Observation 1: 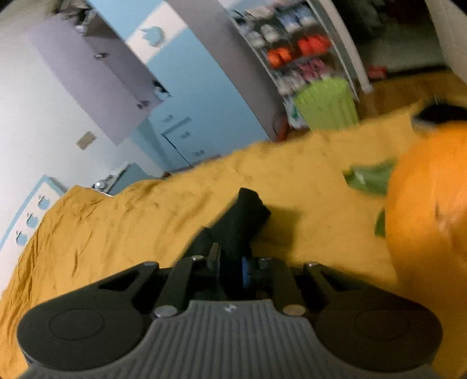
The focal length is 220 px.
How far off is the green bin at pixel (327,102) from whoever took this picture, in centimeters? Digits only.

95.6

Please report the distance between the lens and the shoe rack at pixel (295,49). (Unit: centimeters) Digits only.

104.9

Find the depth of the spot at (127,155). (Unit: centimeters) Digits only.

169.6

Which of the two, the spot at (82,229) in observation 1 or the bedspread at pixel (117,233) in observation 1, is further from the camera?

spot at (82,229) in observation 1

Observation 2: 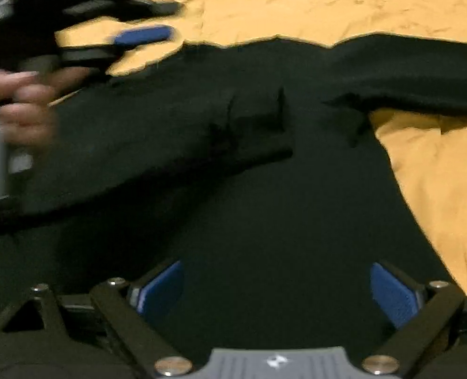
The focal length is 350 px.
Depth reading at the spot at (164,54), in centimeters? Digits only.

59.7

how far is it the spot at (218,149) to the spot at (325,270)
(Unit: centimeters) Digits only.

17.3

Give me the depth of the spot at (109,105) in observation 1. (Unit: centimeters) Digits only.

122.4

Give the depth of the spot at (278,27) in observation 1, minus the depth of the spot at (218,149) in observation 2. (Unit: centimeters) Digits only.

63.6

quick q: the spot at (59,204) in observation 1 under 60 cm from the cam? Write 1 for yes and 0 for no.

0

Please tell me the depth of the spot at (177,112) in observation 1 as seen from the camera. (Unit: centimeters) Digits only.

130.8

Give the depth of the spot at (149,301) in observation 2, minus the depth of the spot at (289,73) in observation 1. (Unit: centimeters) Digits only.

-108.5

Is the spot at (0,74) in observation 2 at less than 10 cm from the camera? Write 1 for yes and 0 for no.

0

